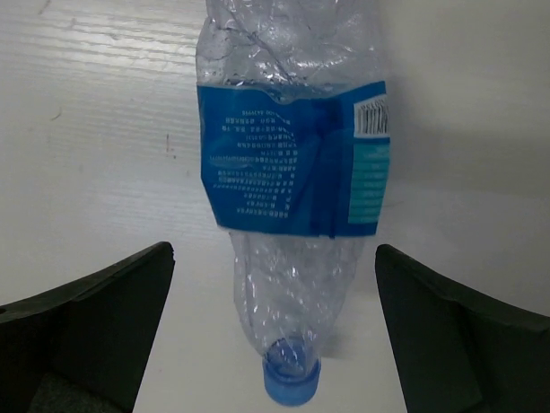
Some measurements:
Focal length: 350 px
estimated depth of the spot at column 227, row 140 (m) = 0.144
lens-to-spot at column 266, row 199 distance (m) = 0.148
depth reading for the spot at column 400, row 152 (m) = 0.172
